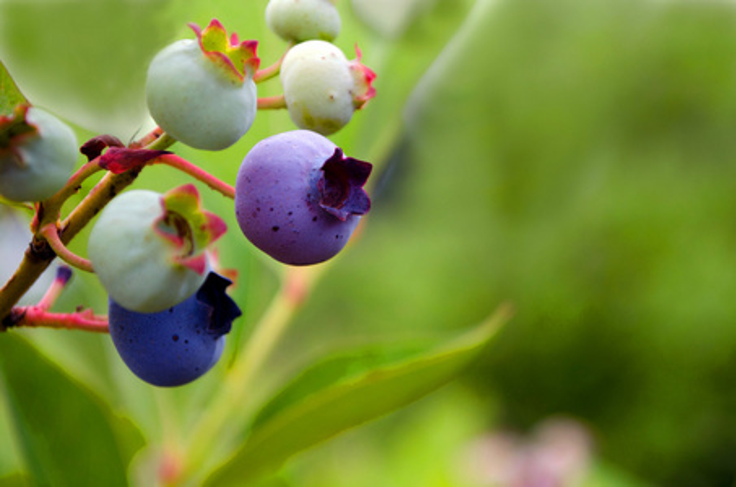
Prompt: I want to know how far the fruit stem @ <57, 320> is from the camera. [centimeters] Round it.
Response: approx. 14 cm

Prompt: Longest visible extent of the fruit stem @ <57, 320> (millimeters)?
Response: approx. 11 mm

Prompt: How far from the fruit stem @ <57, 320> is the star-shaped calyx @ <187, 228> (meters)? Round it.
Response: approx. 0.03 m

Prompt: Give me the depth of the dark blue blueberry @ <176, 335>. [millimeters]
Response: approx. 138 mm

